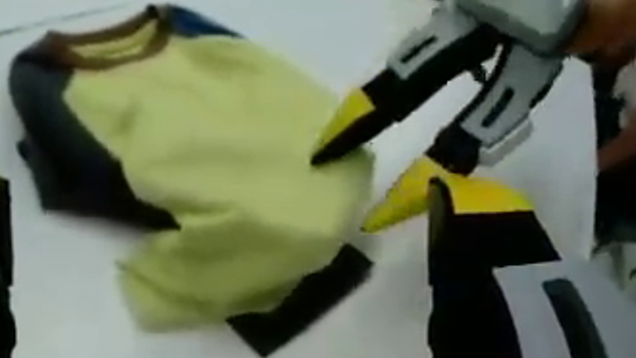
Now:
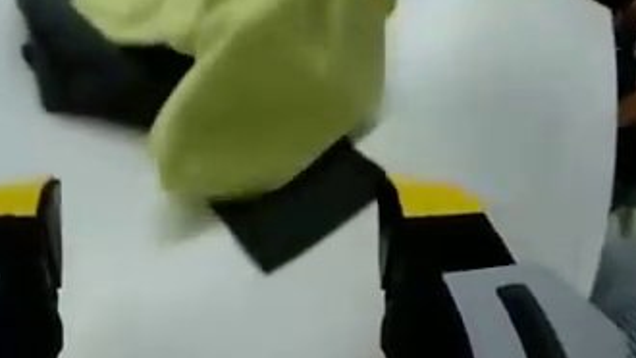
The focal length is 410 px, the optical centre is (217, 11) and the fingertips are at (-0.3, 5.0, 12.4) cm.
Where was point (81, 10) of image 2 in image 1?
[77, 104]
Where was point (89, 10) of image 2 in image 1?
[85, 105]
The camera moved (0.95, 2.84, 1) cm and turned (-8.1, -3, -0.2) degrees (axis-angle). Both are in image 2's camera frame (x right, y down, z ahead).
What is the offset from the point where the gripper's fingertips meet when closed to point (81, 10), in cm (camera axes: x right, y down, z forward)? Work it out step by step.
Same point in image 1: (77, 104)
Lens distortion: too large to triangulate
Estimated depth ≈ 30.7 cm
Right of the camera ≈ -10.5 cm
Down from the camera ≈ -0.1 cm
Offset = (right, down, depth) - fingertips = (-10.5, -0.1, 30.7) - (-0.3, 5.0, 12.4) = (-10.2, -5.1, 18.3) cm
Would closing now pinch that exact spot? no
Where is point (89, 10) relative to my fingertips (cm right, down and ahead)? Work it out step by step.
Same point in image 1: (85, 105)
Lens distortion: too large to triangulate
Estimated depth ≈ 30.8 cm
Right of the camera ≈ -9.9 cm
Down from the camera ≈ -0.1 cm
Offset = (right, down, depth) - fingertips = (-9.9, -0.1, 30.8) - (-0.3, 5.0, 12.4) = (-9.6, -5.1, 18.4) cm
Would closing now pinch that exact spot? no
